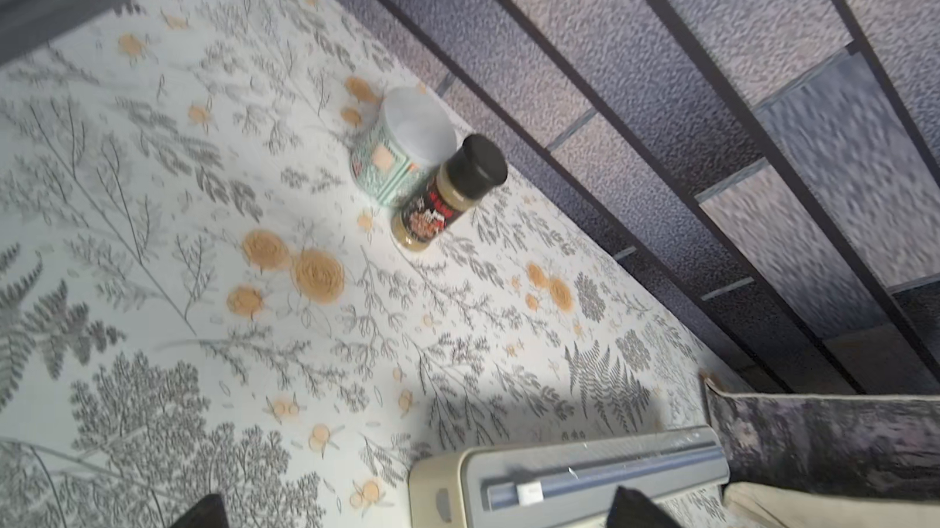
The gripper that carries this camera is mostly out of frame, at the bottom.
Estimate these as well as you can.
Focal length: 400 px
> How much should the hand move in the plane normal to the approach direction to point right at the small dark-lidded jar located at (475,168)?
Right: 40mm, up: 32mm.
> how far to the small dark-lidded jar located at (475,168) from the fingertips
220mm.
